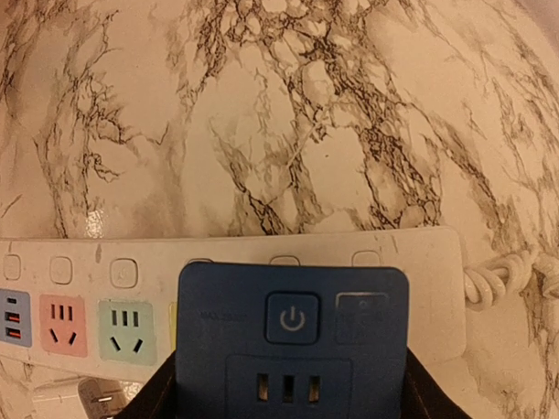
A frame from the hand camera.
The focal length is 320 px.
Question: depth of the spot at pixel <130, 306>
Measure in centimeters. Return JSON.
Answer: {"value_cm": 14.5}

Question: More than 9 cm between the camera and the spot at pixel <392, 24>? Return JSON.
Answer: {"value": true}

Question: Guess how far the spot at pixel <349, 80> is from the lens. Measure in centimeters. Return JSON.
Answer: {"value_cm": 21.5}

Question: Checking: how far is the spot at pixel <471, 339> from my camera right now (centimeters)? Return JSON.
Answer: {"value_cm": 17.7}

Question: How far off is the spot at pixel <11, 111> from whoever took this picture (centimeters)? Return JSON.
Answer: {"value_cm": 19.9}

